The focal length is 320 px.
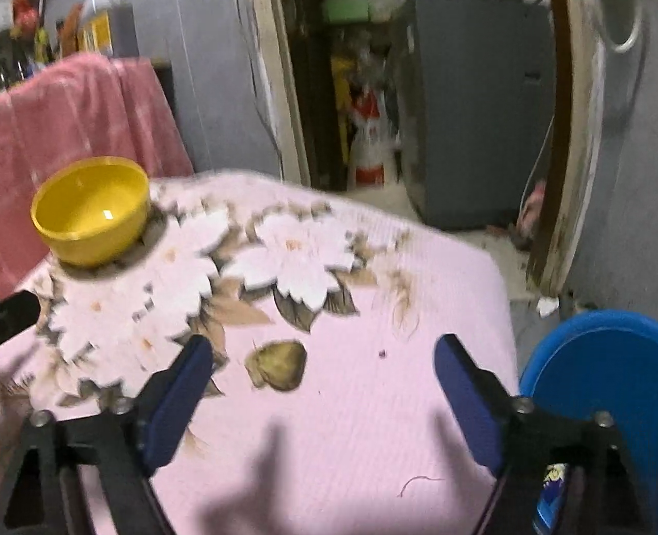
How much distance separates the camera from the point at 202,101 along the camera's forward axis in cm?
57.6

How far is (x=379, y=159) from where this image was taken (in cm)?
148.8

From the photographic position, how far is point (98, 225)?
30.1 cm

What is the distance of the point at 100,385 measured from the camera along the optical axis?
0.166 metres

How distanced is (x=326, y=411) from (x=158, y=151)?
534 mm

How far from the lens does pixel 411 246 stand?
27.7 centimetres

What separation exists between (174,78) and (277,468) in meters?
0.722

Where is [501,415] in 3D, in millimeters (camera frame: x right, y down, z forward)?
(46, 39, 68)

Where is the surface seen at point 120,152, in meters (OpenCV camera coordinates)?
(-0.331, -0.181, 0.400)

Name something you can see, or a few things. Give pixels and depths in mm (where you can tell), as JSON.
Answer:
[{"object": "blue basin", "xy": [636, 409]}, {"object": "small brownish crumpled scrap", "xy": [278, 365], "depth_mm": 191}]

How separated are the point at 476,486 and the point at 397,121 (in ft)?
5.066

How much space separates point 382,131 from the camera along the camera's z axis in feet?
4.661

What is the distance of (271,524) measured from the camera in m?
0.113

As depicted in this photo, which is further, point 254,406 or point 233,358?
point 233,358

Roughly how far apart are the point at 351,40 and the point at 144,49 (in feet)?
4.034

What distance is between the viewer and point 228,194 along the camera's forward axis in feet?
1.074

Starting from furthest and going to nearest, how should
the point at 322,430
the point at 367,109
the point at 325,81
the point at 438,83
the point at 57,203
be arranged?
the point at 367,109, the point at 325,81, the point at 438,83, the point at 57,203, the point at 322,430

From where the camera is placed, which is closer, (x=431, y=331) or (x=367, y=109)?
(x=431, y=331)
